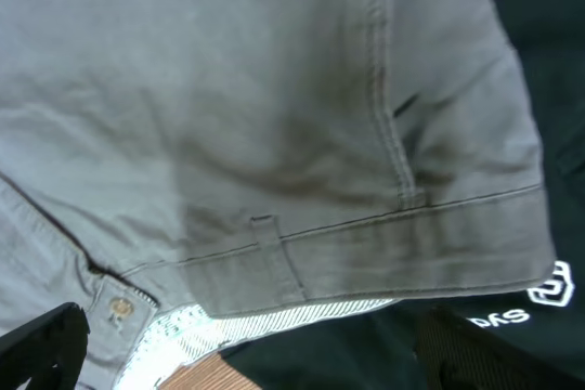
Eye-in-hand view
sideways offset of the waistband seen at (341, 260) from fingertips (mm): 48 to the right
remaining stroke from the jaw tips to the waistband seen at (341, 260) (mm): 83
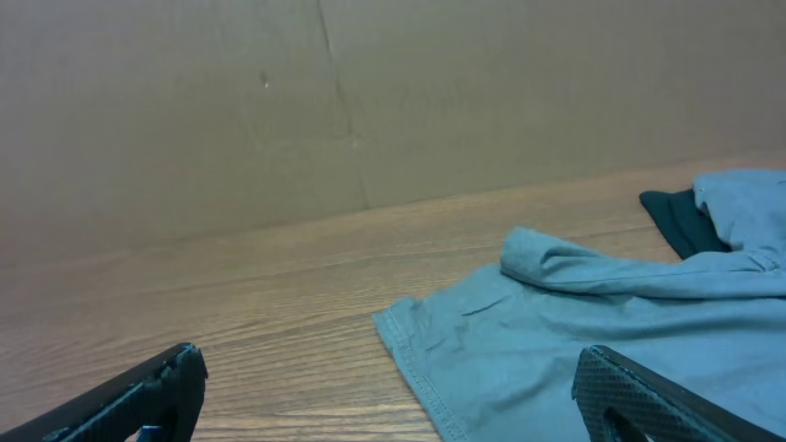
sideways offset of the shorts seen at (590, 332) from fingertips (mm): 163 to the right
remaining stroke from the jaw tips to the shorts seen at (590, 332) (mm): 186
